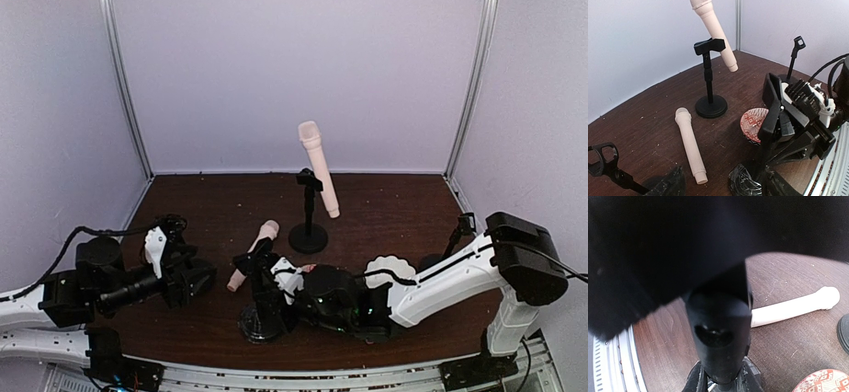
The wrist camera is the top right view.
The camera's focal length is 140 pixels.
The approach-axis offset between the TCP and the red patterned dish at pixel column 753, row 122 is 0.27 metres.
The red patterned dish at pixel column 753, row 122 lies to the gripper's right.
